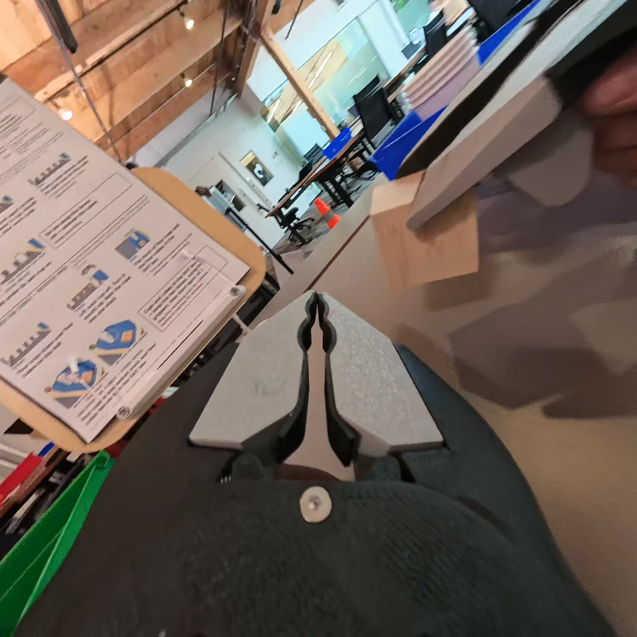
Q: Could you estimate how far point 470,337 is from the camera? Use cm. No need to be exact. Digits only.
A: 20
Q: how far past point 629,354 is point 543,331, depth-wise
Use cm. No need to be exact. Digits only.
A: 3
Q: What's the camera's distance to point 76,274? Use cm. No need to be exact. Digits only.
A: 34
